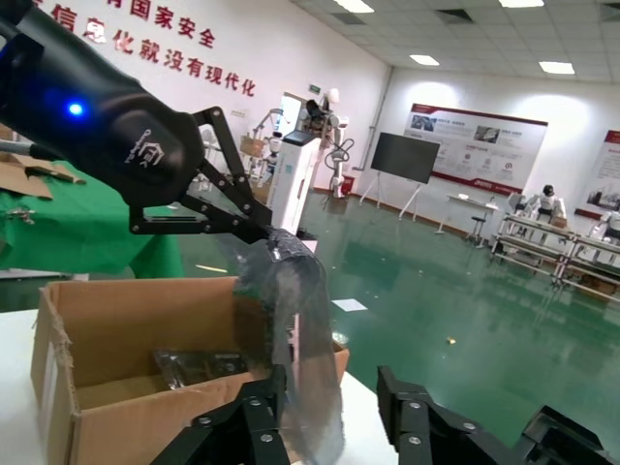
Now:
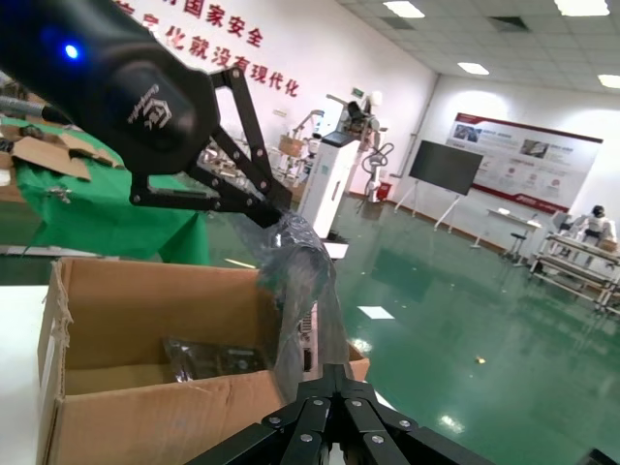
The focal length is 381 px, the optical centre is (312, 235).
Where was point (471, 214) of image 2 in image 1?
[433, 201]
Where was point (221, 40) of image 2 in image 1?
[172, 42]
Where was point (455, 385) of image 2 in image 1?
[430, 366]
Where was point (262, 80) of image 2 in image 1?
[217, 82]
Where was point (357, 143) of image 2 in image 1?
[319, 141]
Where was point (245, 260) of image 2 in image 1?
[215, 264]
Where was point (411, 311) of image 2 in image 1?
[383, 300]
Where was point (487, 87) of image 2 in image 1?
[439, 78]
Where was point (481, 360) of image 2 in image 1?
[452, 341]
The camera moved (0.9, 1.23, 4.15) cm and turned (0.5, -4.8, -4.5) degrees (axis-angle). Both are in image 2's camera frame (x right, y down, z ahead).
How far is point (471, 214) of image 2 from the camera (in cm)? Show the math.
In image 1: (433, 201)
Lens distortion: small
With the camera's turn undone = (433, 201) rotated by (-0.5, 4.8, 4.5) degrees = (471, 215)
Shift in y = 215 - 214 = 1 px, too small to triangulate
Depth by eye ~ 652.0 cm
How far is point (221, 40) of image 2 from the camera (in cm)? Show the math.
In image 1: (172, 42)
Lens distortion: small
With the camera's turn undone = (172, 42) rotated by (-0.5, 4.8, 4.5) degrees = (223, 42)
Shift in x = 223 - 221 = 2 px, too small to triangulate
Depth by eye ~ 559.1 cm
